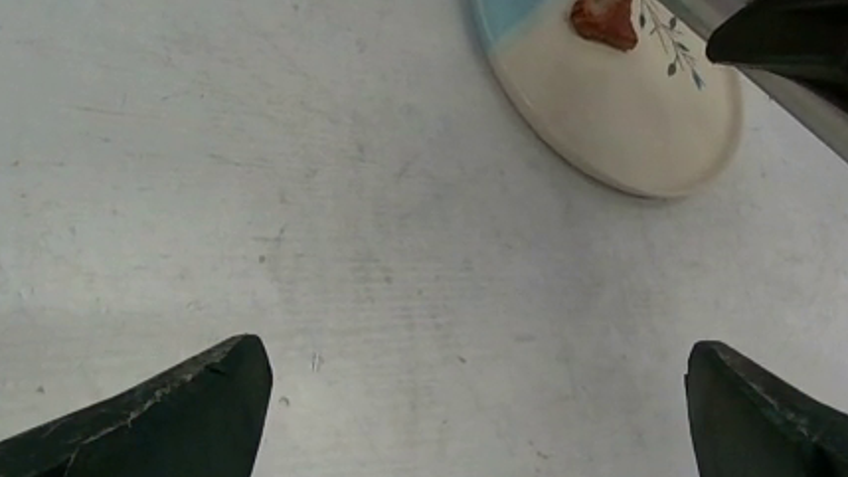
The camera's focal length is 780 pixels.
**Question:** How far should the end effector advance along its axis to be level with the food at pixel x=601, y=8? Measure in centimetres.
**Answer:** 31.4 cm.

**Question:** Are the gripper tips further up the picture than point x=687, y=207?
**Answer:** No.

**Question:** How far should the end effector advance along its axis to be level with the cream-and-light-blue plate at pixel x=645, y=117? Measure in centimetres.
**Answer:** 27.3 cm.

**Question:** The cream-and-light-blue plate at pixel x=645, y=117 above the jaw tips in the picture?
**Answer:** Yes.

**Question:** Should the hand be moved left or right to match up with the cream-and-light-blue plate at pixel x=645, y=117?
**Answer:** Right.

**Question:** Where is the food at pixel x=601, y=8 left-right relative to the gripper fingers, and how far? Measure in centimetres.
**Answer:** 6.1 cm to the right.

